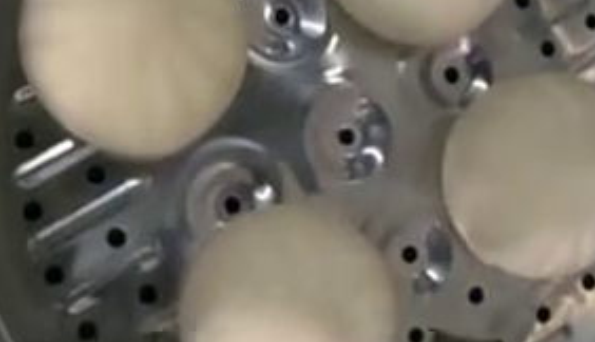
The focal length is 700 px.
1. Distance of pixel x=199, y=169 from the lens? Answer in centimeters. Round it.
I'd say 25 centimeters.
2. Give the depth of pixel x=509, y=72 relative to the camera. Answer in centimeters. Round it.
Its depth is about 29 centimeters.
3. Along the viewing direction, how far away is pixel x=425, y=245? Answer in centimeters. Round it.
I'd estimate 27 centimeters.
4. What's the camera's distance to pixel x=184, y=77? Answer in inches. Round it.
9 inches.
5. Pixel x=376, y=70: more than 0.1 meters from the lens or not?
Yes
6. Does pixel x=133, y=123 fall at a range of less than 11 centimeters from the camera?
No
